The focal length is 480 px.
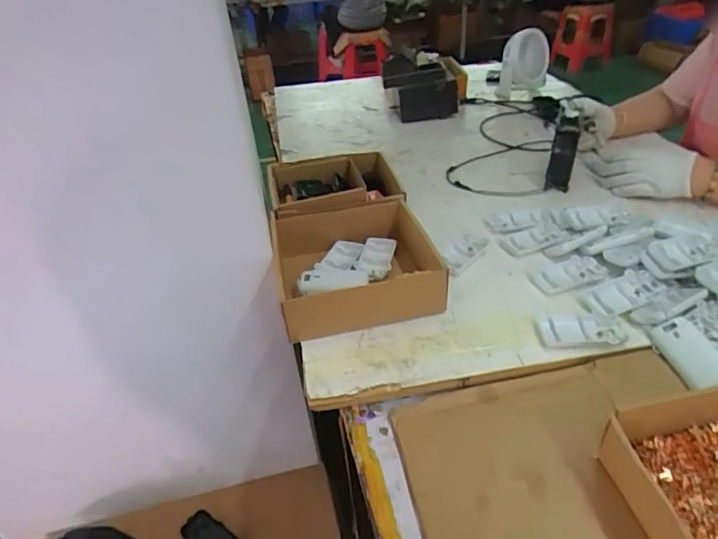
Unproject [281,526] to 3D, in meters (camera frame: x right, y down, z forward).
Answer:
(-0.129, 0.425, 0.790)

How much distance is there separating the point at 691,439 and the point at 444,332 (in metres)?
0.257

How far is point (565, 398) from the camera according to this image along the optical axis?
503 millimetres

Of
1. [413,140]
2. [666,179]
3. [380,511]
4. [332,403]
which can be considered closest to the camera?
[380,511]

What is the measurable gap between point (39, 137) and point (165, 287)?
225mm

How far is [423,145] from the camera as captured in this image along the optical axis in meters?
0.990

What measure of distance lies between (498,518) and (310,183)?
0.566 m

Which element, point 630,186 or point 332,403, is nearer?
point 332,403

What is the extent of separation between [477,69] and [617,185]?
671 millimetres

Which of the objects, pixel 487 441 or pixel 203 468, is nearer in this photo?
pixel 487 441

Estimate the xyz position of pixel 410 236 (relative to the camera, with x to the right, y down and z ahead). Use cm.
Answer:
(7.3, -4.7, 68.0)

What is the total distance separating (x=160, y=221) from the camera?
575 millimetres

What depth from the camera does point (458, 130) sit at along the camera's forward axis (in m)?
1.043

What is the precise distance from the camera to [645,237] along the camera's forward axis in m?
0.642

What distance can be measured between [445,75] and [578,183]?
16.01 inches

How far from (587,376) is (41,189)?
0.641m

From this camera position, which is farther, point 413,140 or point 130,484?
point 413,140

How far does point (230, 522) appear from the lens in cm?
79.7

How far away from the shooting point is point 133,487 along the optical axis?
0.790 meters

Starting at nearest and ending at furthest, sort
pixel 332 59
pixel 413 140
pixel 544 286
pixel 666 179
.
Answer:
pixel 544 286
pixel 666 179
pixel 413 140
pixel 332 59

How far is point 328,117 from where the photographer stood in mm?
1130

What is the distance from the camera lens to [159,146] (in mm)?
498

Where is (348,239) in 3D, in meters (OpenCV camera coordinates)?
(-0.016, -0.045, 0.704)
